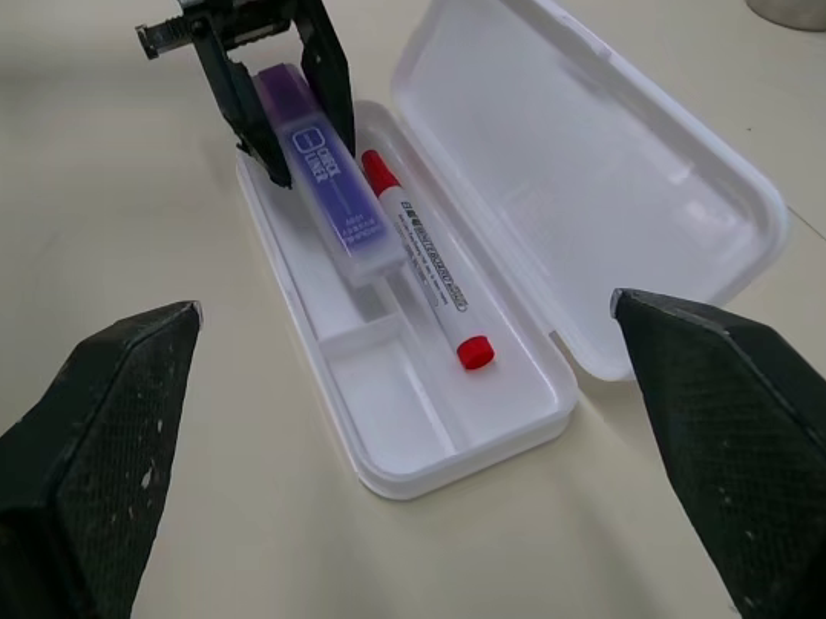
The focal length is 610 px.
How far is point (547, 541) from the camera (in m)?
0.208
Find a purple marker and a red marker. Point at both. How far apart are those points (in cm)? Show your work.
Purple marker: pixel (363, 244), depth ≈ 23.8 cm
Red marker: pixel (448, 304), depth ≈ 25.4 cm
Gap in the image plane ≈ 4.3 cm
Depth gap = 25.4 − 23.8 = 1.6 cm
Distance = √(gap in the image plane² + depth gap²) = √(4.3² + 1.6²) = 4.6 cm
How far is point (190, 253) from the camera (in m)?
0.285
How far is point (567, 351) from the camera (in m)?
0.250
